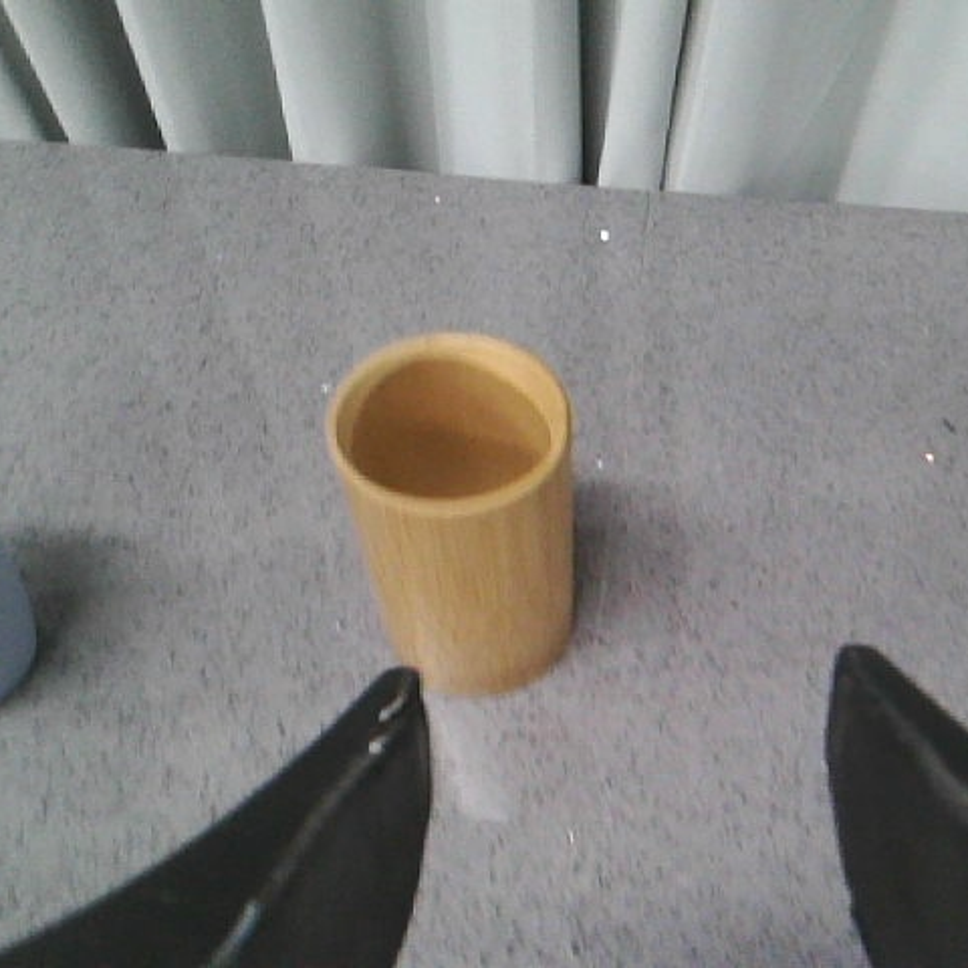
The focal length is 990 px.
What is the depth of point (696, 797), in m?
0.38
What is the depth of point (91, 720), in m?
0.39
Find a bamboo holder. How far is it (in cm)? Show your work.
Pixel: (450, 424)
Edge pixels: (449, 333), (449, 692)
Span in pixels = 692 − 333 = 359 px
Real span ≈ 14.2 cm
Distance from the camera = focal length × real span / span in pixels = 990 × 14.2 / 359 = 39.2 cm
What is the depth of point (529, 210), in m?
0.62
